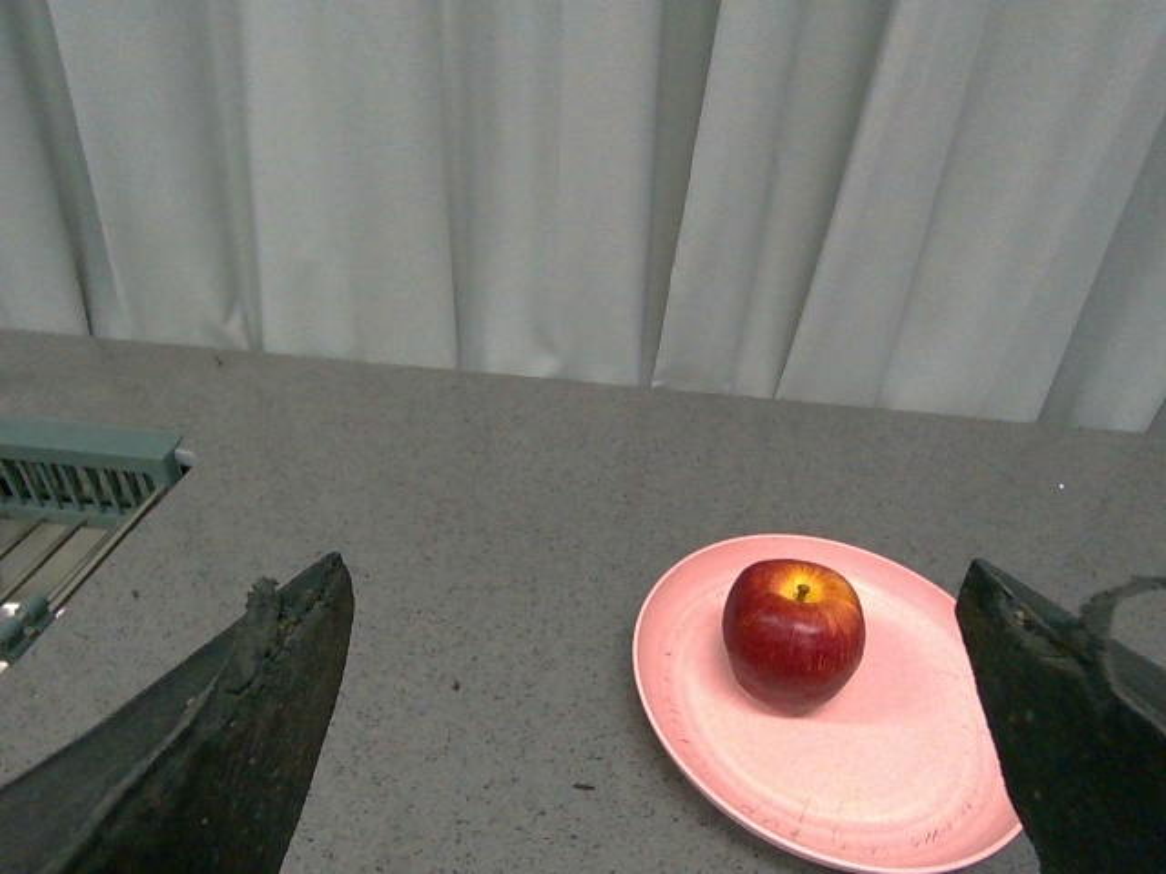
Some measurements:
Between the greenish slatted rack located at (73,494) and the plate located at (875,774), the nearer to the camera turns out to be the plate.
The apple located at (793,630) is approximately 7.4 cm in width.
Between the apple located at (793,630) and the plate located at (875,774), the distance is 9.2 cm.
